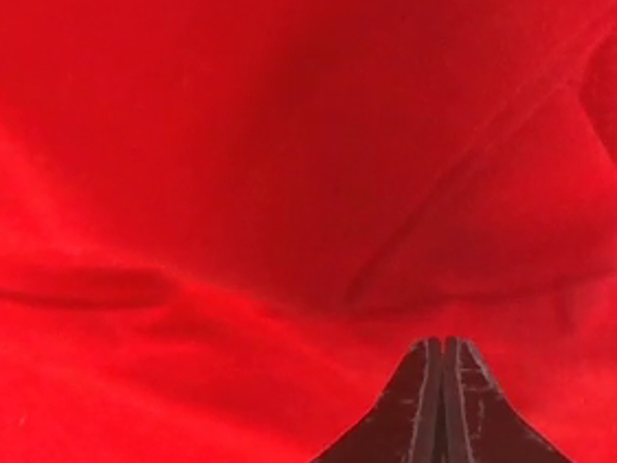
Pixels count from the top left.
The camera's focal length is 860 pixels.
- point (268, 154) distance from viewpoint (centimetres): 15.3
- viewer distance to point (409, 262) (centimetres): 15.9
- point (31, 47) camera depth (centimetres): 14.9
